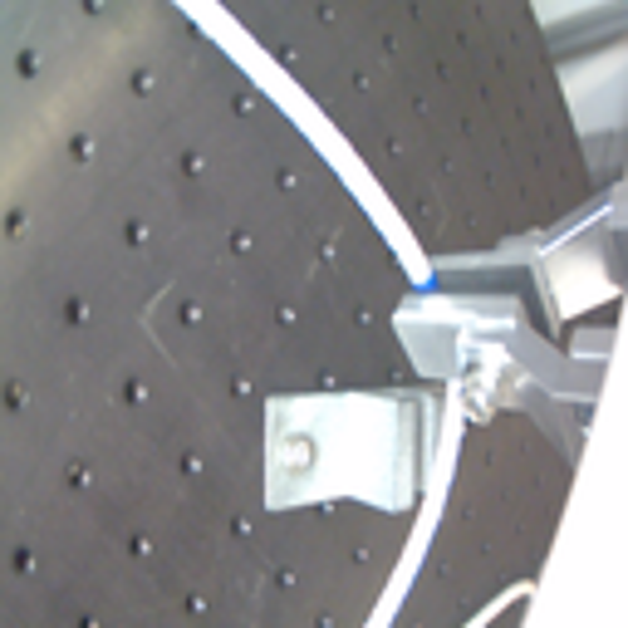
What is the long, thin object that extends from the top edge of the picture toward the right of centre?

A white cable

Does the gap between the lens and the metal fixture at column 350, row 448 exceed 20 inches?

no

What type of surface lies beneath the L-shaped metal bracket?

A dark board with rows of holes

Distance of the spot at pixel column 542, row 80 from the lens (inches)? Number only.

11.5

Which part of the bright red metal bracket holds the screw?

The bracket is silver, not red; the screw is on its left side.

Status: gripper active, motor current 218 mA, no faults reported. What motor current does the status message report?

218 mA

